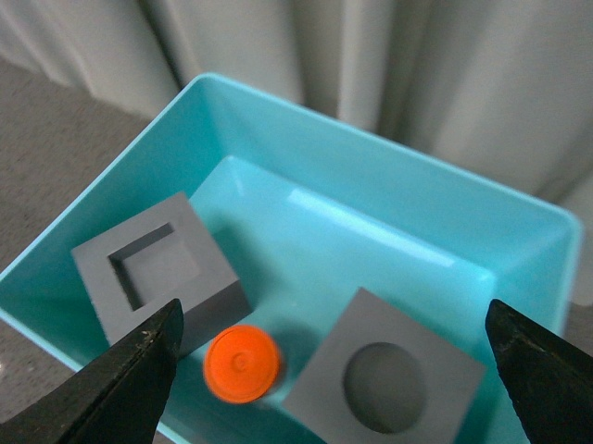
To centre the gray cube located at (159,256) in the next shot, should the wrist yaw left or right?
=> Left
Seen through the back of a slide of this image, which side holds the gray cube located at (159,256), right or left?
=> Right
